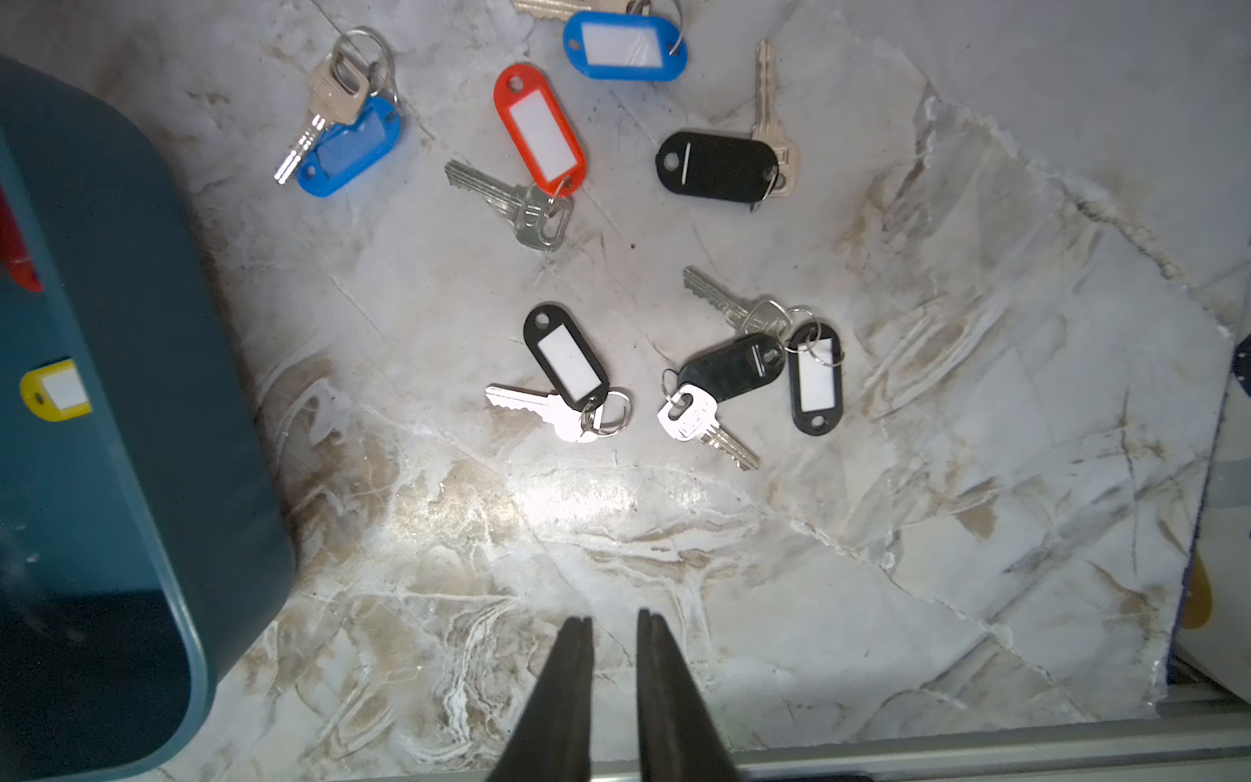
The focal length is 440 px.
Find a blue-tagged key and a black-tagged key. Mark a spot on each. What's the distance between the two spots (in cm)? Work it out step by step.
Blue-tagged key: pixel (349, 148), depth ≈ 17.2 cm
Black-tagged key: pixel (710, 167), depth ≈ 17.5 cm
Gap across the image ≈ 14.2 cm
Depth gap = 17.5 − 17.2 = 0.3 cm
Total distance = √(gap across the image² + depth gap²) = √(14.2² + 0.3²) = 14.2 cm
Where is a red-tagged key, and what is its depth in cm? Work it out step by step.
Location: (528, 107)
Opposite edges: (515, 143), (564, 117)
Size in the image = √((564 − 515)² + (143 − 117)²) = 55 px
Physical size ≈ 2.2 cm
Depth = focal length × physical size ÷ size in the image = 440 × 2.2 ÷ 55 = 17.6 cm
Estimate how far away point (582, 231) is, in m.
0.18
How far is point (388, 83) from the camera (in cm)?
17.1
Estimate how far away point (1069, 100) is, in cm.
17.5
